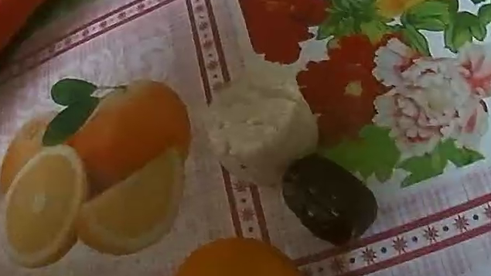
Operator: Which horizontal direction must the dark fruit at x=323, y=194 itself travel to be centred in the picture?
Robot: left
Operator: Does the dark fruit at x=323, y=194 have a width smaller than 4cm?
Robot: yes
